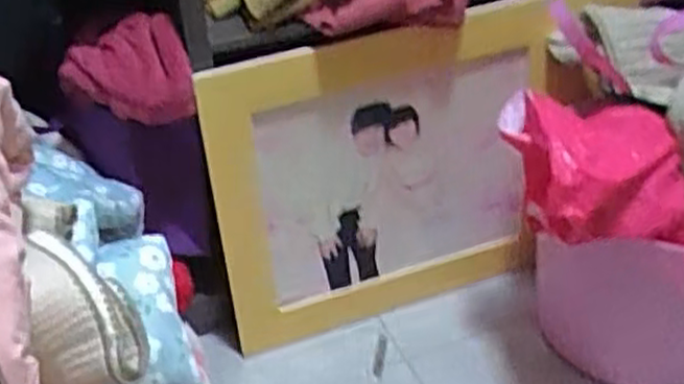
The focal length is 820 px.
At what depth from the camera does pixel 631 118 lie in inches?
48.02

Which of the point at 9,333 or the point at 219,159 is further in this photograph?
the point at 219,159

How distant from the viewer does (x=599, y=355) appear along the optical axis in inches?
58.88

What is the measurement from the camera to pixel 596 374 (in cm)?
148.9

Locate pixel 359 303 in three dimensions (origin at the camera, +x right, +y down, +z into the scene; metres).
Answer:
(0.032, 0.201, 1.482)

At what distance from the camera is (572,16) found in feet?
4.425

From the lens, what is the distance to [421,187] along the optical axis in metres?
1.440

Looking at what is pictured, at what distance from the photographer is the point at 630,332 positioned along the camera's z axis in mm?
1482

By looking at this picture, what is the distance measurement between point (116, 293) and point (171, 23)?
1.992 feet

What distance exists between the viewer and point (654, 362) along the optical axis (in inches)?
57.74

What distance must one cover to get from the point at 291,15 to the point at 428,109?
0.301 meters

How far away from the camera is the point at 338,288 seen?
4.803 ft

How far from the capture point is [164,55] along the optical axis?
1227 millimetres

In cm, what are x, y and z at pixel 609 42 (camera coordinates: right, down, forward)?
(42.5, -23.8, 134.4)

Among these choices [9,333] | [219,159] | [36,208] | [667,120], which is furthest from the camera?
[219,159]

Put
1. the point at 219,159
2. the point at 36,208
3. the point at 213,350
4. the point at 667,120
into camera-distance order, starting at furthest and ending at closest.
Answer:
the point at 213,350 → the point at 219,159 → the point at 667,120 → the point at 36,208

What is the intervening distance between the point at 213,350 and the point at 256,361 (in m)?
0.078

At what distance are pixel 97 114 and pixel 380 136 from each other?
451mm

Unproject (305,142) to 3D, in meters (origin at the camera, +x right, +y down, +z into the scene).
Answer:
(-0.058, -0.078, 1.305)

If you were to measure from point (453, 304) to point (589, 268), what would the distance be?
0.251 m

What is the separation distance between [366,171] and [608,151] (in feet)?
1.311

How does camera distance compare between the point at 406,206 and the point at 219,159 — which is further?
the point at 406,206

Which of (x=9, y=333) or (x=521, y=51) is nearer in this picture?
(x=9, y=333)
